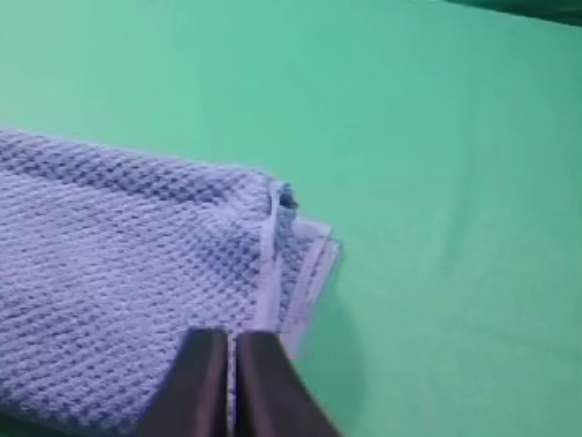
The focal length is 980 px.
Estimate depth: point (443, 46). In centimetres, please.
approx. 76.7 centimetres
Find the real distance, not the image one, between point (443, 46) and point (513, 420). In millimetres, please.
approx. 345 millimetres
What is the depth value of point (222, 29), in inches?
approx. 30.7 inches
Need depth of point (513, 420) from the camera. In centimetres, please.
approx. 51.3 centimetres
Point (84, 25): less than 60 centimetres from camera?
no
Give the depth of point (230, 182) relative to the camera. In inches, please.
approx. 22.6 inches
